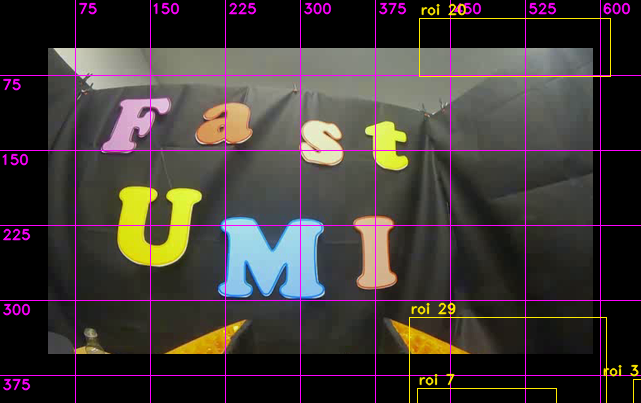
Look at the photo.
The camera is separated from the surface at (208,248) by 34.7 inches.
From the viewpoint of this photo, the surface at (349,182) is 44.3 inches away.
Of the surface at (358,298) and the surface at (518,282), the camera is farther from the surface at (358,298).
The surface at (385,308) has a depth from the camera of 36.8 inches.
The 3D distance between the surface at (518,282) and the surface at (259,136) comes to 47.9 inches.
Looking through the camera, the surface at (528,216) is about 28.2 inches away.
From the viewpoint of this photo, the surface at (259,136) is 43.9 inches away.
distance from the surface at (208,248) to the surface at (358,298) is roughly 23.1 inches
